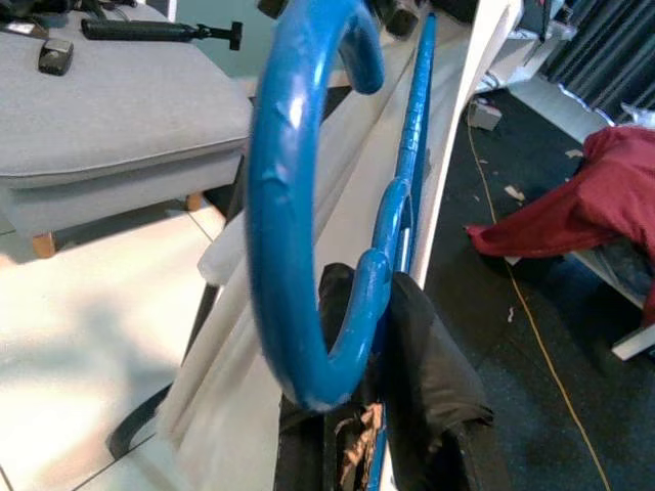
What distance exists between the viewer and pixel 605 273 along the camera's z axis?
125.5cm

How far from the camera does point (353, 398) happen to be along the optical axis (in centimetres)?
6.6

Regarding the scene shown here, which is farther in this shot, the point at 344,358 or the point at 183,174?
the point at 183,174

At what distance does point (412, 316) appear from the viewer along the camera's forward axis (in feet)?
0.244

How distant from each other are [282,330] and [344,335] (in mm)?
10

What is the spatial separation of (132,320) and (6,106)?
443 mm

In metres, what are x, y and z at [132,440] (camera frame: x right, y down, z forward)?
(-0.344, 0.350, 0.725)

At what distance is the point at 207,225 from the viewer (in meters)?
1.076

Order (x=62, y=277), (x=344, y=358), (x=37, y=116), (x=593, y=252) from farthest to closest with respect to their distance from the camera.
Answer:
(x=593, y=252), (x=62, y=277), (x=37, y=116), (x=344, y=358)

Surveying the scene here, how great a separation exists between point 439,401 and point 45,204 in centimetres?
83.5

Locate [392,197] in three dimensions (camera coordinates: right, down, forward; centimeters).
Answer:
(1.7, -1.2, 11.0)

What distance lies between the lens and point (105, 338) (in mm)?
821

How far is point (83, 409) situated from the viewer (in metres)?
0.733

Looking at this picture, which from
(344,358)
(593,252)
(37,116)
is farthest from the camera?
(593,252)

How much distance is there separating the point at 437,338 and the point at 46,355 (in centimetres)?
90.3

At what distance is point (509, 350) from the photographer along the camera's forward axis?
1153 millimetres

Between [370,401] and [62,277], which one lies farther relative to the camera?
[62,277]

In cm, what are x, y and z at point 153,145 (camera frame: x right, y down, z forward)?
(-31.9, -17.4, 75.2)

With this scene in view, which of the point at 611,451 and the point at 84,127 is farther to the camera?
the point at 611,451

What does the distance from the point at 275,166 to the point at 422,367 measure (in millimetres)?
40

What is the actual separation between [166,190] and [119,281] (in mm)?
224

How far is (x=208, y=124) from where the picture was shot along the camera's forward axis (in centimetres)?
82.3

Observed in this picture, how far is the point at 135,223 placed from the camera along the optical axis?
40.02 inches
